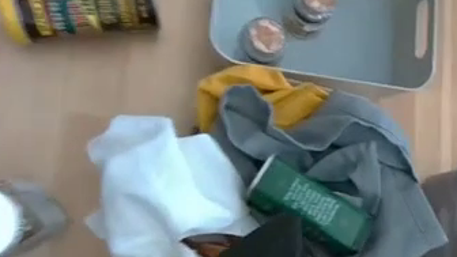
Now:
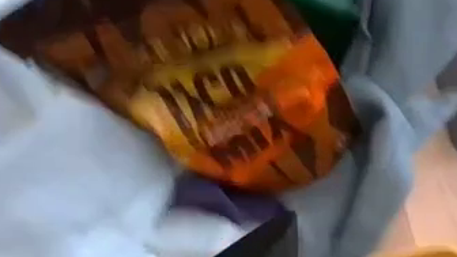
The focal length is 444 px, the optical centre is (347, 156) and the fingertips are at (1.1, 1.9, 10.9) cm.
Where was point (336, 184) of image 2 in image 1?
out of view
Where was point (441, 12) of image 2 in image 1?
[408, 240]
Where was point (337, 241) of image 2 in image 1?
out of view
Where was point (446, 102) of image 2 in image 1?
out of view
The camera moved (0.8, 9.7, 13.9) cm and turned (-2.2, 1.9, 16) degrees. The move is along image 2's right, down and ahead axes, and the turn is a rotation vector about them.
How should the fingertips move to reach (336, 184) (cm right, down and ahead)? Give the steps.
Match in image 1: out of view, so can't triangulate
Depth ≈ 18.4 cm
Right of the camera = (x - centre x) * depth / focal length = (336 - 347) * 18.4 / 444 = -0.5 cm
Down from the camera = (y - centre y) * depth / focal length = (184 - 156) * 18.4 / 444 = 1.2 cm
Offset = (right, down, depth) - fingertips = (-0.5, 1.2, 18.4) - (1.1, 1.9, 10.9) = (-1.6, -0.7, 7.5) cm
Would closing now pinch that exact spot? no
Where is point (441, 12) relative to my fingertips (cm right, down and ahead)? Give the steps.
Match in image 1: (408, 240)
Lens distortion: small
With the camera's turn undone = (408, 240) rotated by (2.2, -1.9, -16) degrees = (411, 205)
Parallax in y = 205 - 12 = 193 px
Pixels from centre = 205 - 156 = 49 px
Depth = (focal length * move down - pixels from centre * move ahead) / parallax = (444 * 9.7 - 49 * 13.9) / 193 = (4306.8 - 681.1) / 193 = 3625.7 / 193 = 18.8 cm
Right of the camera = (x - centre x) * depth / focal length = (441 - 347) * 18.8 / 444 = 4.0 cm
Down from the camera = (y - centre y) * depth / focal length = (12 - 156) * 18.8 / 444 = -6.1 cm
Offset = (right, down, depth) - fingertips = (4.0, -6.1, 18.8) - (1.1, 1.9, 10.9) = (2.9, -8.0, 7.9) cm
Would closing now pinch that exact spot? no
